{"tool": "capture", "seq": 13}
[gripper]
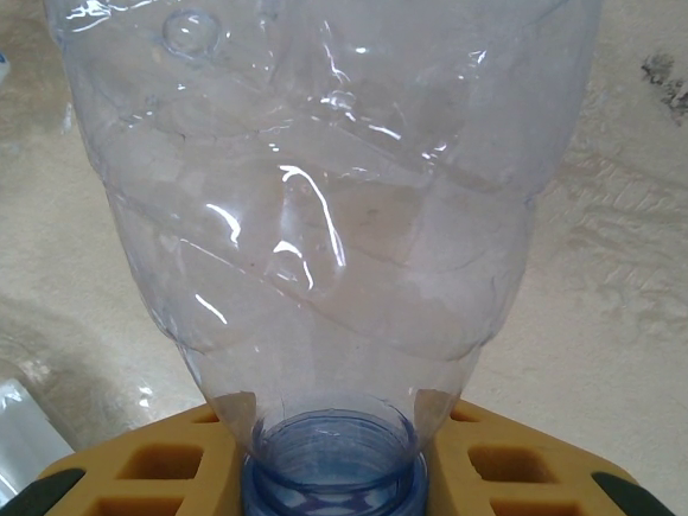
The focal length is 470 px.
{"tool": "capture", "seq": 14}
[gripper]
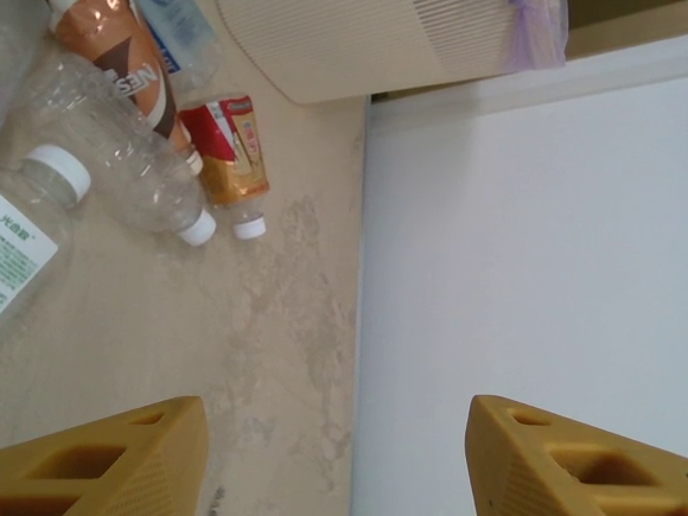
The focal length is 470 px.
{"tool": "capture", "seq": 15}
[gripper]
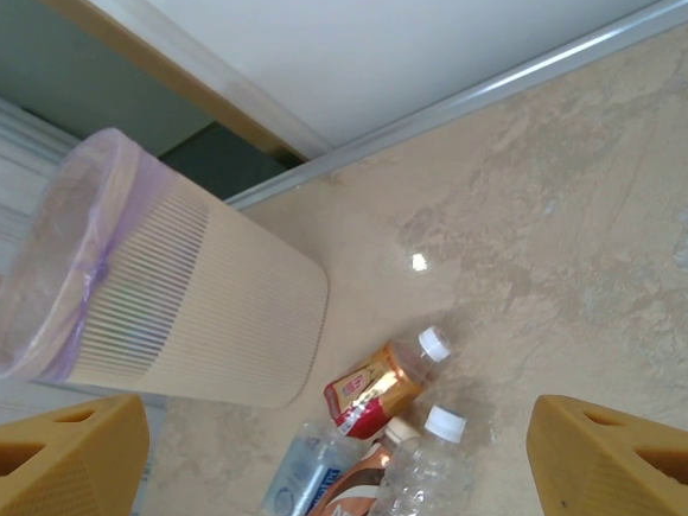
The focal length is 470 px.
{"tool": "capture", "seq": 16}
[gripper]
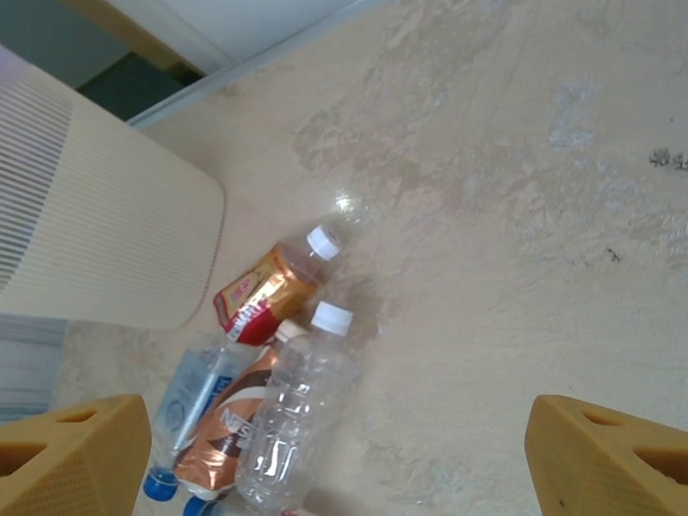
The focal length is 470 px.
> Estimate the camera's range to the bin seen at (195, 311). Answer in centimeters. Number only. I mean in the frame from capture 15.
44.7
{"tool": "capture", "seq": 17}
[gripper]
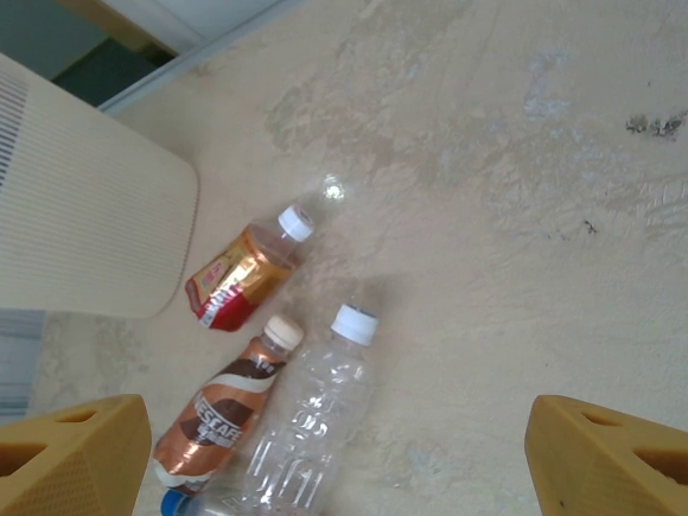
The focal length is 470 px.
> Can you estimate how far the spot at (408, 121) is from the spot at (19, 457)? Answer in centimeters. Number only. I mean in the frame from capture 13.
18.8
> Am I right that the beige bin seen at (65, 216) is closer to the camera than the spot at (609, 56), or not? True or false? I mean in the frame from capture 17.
False.
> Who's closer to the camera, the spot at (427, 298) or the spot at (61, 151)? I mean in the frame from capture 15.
spot at (427, 298)
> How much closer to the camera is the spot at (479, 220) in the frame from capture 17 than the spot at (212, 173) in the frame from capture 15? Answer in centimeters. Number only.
263.6
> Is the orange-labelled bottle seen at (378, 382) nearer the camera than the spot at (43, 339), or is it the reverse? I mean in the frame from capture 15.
spot at (43, 339)
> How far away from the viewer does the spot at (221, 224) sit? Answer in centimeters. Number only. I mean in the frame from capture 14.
46.6
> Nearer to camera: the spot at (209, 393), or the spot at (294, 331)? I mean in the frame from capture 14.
spot at (209, 393)
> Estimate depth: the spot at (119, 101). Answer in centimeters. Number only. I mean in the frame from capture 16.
290.0
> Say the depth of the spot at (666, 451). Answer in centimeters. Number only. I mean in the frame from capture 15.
7.2
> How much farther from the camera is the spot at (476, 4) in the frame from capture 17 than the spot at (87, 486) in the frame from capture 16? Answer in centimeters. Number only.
31.8
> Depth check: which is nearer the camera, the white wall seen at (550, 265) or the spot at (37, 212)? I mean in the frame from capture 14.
spot at (37, 212)
